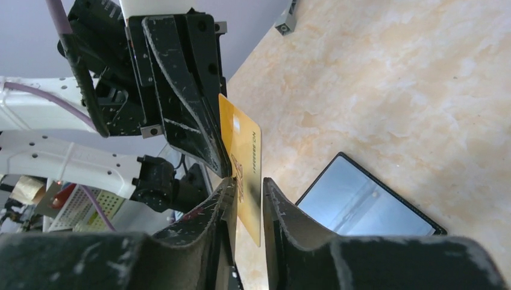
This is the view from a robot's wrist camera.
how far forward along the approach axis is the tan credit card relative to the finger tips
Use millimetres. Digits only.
23
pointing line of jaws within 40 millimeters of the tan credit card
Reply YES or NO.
YES
